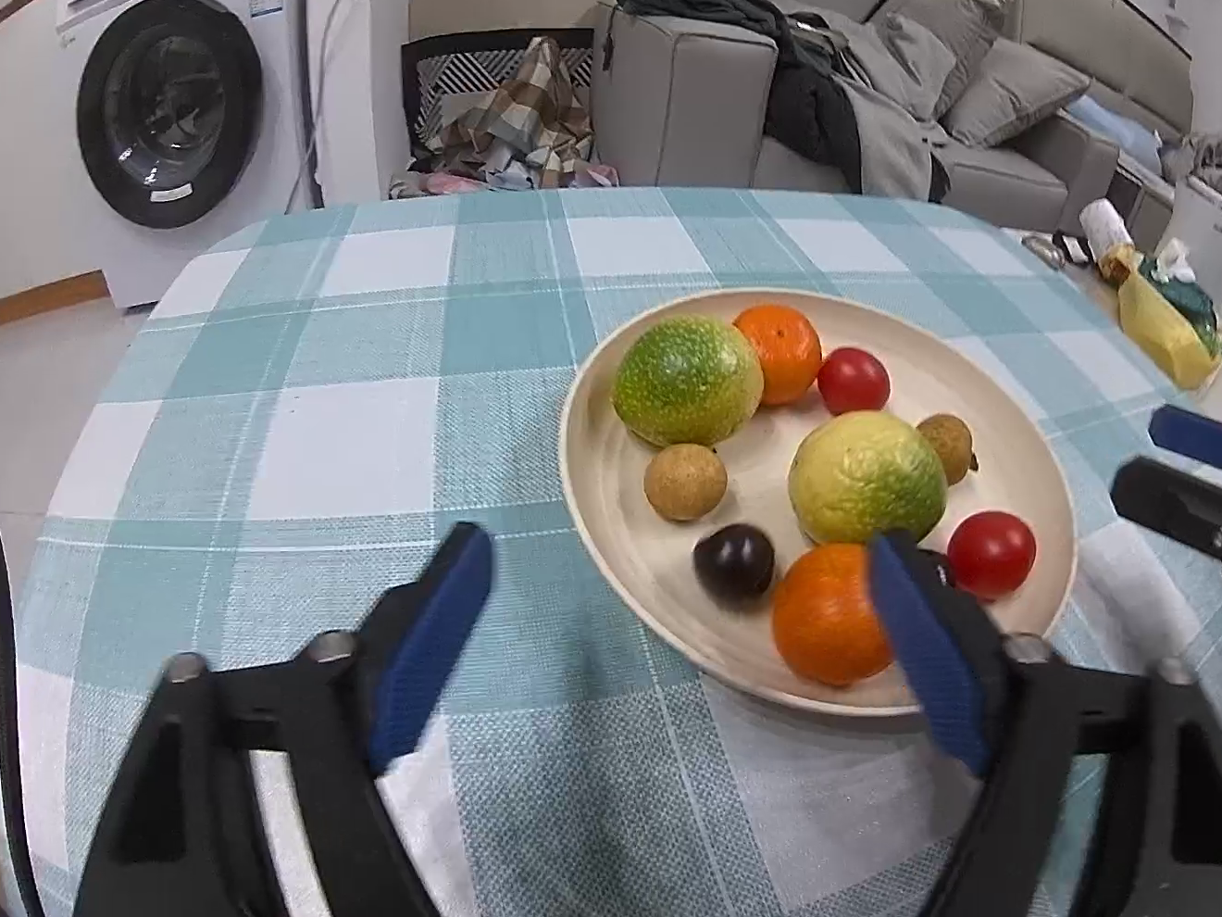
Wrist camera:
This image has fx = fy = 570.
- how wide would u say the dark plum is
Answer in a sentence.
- Edge to edge, the dark plum spans 23mm.
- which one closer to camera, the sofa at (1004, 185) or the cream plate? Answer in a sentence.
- From the camera's viewpoint, the closer of the sofa and the cream plate is the cream plate.
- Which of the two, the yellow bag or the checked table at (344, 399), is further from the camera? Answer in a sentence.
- Between the yellow bag and the checked table, the object deeper in the scene is the yellow bag.
